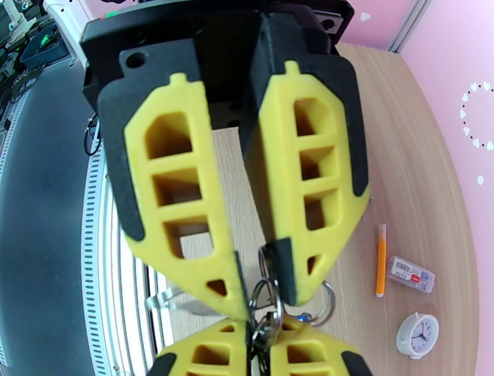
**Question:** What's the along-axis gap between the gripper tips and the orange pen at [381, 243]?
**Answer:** 28.1 cm

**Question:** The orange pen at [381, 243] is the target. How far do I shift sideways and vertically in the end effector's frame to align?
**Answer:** 22.8 cm right, 18.9 cm down

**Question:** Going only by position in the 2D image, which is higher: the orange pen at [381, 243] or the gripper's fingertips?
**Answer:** the orange pen at [381, 243]

